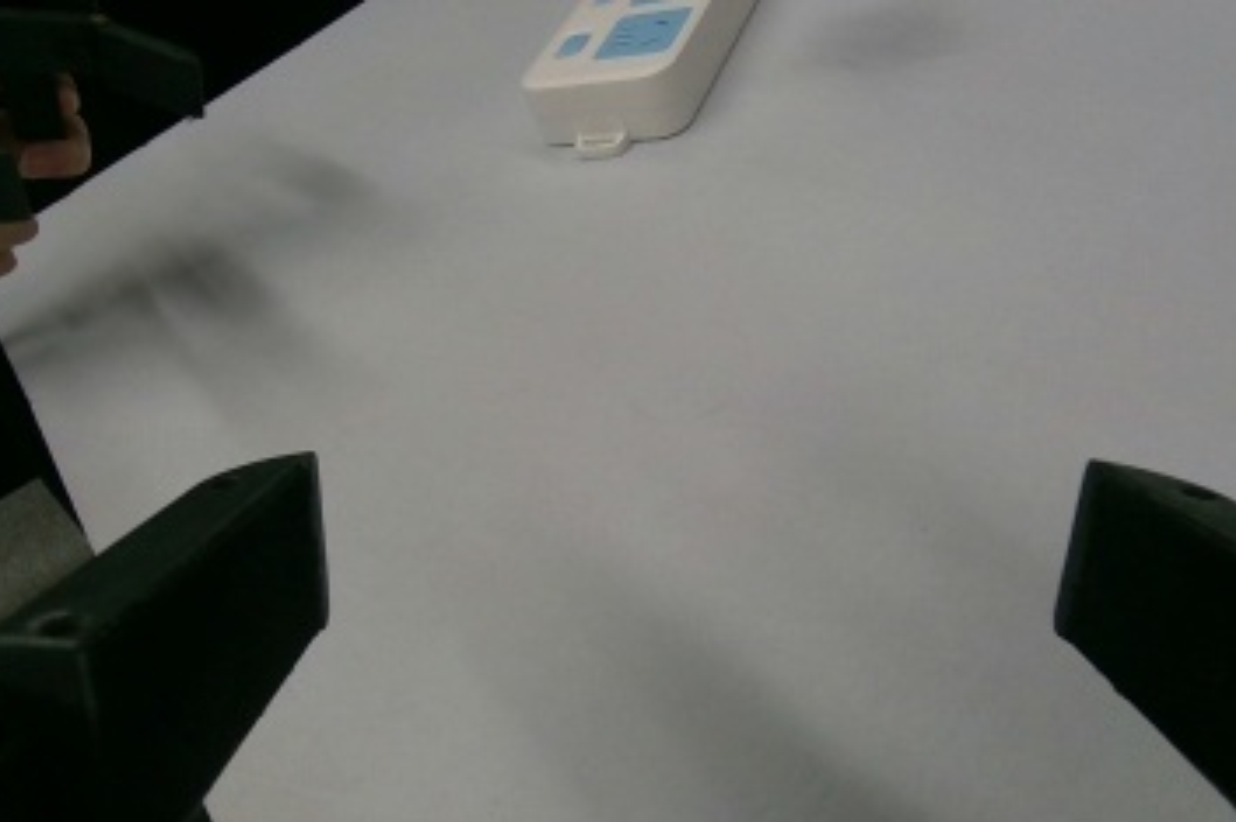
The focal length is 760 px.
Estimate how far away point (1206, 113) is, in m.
0.217
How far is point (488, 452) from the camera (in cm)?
23.1
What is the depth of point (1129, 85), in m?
0.235
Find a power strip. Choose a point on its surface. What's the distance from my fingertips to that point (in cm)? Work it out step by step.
Where the fingertips would meet: at (671, 463), depth ≈ 11.2 cm
Power strip: at (621, 78), depth ≈ 28.7 cm
Ahead = object depth − fingertip depth = 28.7 − 11.2 = 17.5 cm
Right of the fingertips ≈ -0.5 cm
Down from the fingertips ≈ -13.5 cm
Straight-line distance = √(ahead² + right² + down²) = √(17.5² + (-0.5)² + (-13.5)²) = 22.1 cm
